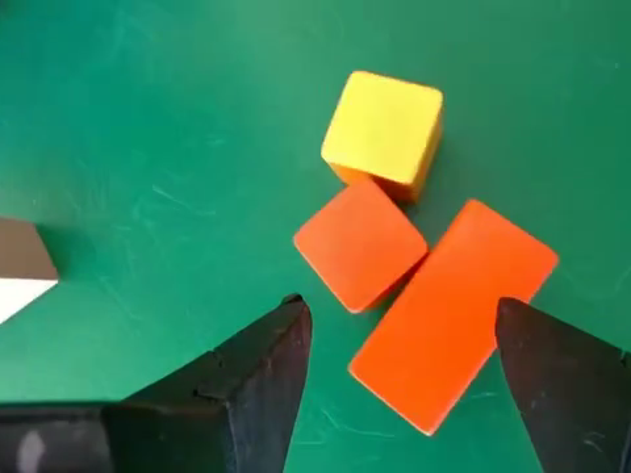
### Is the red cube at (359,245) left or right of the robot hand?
Left

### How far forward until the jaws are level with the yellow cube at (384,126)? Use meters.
0.03 meters

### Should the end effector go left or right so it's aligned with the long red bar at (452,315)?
Right

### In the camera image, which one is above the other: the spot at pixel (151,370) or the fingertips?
The fingertips

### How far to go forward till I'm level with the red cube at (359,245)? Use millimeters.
15 millimeters

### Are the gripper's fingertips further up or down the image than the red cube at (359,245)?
Down

